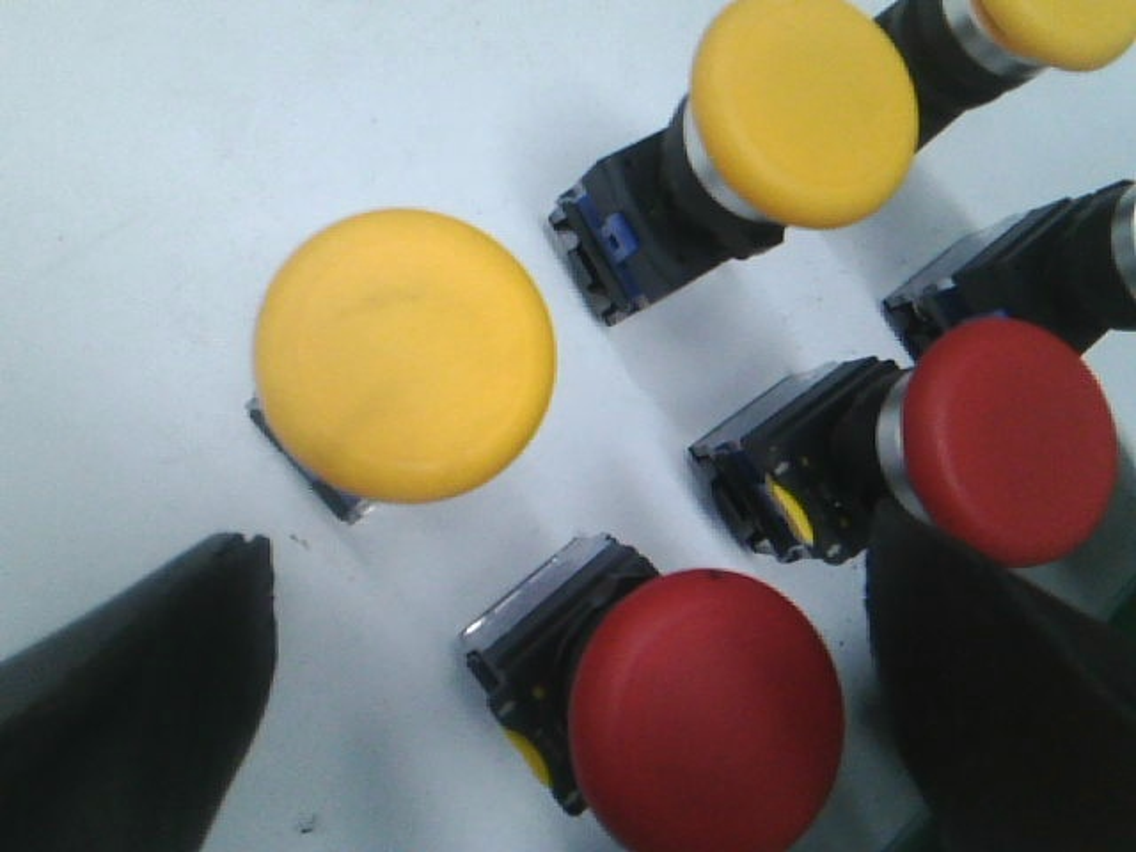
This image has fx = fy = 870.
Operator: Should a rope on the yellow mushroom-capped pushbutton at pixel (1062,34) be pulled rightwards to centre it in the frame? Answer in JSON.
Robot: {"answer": "no"}
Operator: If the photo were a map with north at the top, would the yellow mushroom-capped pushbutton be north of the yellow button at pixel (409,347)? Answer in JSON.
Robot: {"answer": "yes"}
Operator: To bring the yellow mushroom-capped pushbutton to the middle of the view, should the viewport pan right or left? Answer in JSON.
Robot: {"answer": "right"}
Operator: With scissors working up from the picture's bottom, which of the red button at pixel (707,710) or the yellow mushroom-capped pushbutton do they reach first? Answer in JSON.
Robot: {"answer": "the red button"}
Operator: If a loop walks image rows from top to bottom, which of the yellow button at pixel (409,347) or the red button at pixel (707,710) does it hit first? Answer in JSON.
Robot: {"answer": "the yellow button"}
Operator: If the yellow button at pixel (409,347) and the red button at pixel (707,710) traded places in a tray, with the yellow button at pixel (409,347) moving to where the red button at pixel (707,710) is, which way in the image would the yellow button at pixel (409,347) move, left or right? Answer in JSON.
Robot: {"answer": "right"}
